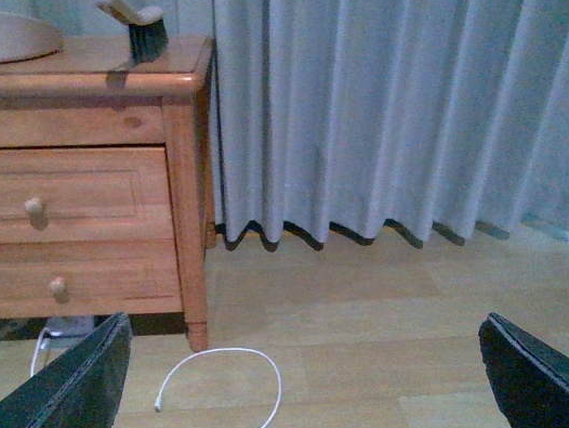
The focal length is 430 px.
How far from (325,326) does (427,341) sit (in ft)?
0.670

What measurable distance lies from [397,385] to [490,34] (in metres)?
0.685

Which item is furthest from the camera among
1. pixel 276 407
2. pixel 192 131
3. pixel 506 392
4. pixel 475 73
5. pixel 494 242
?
pixel 494 242

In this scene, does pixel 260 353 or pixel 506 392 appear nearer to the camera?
pixel 506 392

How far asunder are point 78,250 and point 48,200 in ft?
0.294

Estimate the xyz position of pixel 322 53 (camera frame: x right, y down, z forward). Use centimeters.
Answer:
(7.4, -31.2, 85.5)

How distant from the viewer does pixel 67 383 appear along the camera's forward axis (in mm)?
73

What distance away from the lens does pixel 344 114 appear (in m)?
0.906

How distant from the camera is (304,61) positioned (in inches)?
33.80

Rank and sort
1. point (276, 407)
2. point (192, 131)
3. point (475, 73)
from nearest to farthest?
point (192, 131)
point (276, 407)
point (475, 73)

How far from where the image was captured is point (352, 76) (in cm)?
86.9

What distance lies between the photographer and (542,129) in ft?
2.976

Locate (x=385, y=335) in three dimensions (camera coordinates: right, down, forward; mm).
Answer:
(203, 244, 863)

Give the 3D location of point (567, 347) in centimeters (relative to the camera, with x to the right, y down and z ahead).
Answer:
(56.0, 26.4, 85.7)

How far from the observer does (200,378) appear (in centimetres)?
73.6

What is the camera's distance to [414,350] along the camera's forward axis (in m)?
0.832

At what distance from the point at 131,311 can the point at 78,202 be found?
0.706ft

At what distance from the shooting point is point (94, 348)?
0.083m

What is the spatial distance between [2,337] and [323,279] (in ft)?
2.192

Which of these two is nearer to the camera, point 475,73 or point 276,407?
point 276,407

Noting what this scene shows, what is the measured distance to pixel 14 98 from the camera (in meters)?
0.523

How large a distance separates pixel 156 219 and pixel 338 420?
43.0cm

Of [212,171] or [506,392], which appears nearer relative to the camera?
[506,392]
